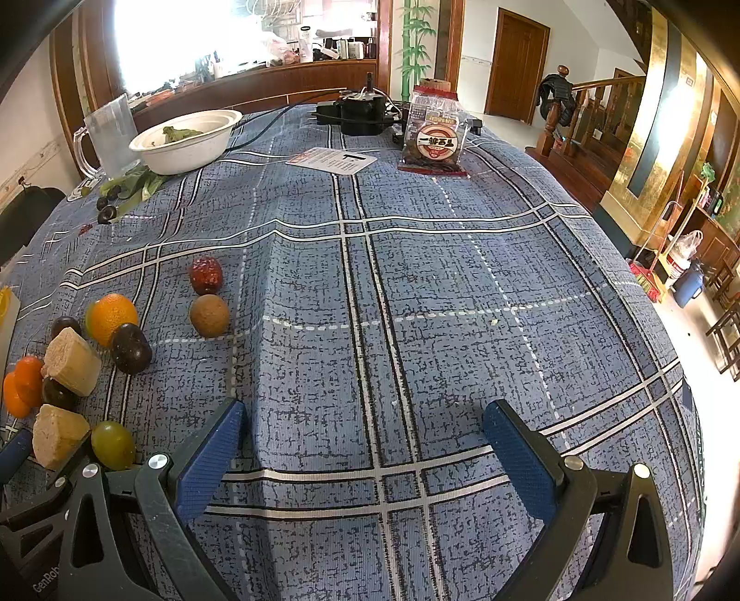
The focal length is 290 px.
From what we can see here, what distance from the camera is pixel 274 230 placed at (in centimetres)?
16.9

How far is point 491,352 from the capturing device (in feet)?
0.419

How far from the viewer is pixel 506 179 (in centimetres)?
21.7

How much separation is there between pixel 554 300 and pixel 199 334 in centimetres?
20.1

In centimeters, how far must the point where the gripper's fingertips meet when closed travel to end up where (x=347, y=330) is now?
3.3

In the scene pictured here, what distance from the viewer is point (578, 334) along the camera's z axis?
0.129 meters

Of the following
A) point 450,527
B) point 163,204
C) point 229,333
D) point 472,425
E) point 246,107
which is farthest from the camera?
point 246,107

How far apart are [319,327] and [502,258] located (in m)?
0.123

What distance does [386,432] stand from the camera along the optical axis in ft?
0.352

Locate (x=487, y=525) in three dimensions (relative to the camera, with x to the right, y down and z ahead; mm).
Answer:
(47, 80, 81)

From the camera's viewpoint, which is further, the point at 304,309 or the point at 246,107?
the point at 246,107

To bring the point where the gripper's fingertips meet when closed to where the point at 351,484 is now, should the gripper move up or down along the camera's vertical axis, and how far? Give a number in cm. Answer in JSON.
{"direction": "down", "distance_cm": 2.6}

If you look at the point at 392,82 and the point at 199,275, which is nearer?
the point at 199,275

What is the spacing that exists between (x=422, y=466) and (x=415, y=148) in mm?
262

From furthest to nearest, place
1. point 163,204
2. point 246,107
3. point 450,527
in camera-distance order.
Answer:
point 246,107, point 163,204, point 450,527

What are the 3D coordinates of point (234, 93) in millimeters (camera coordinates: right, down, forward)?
(-446, -771, 657)

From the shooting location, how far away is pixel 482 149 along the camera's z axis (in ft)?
0.842

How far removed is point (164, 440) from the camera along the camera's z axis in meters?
0.098

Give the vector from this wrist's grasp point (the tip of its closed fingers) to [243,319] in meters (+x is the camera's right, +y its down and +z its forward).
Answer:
(-0.064, -0.036, 0.008)

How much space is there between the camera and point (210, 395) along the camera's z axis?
0.113m

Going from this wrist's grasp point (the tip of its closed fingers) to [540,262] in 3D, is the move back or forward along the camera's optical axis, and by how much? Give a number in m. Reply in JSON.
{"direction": "forward", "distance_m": 0.034}

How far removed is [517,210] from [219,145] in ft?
1.058

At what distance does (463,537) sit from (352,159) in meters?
0.305

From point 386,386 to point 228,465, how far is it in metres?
0.073

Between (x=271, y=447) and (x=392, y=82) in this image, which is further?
(x=392, y=82)

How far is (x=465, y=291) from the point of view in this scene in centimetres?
15.1

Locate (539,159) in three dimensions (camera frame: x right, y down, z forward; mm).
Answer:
(1723, -1577, 2084)
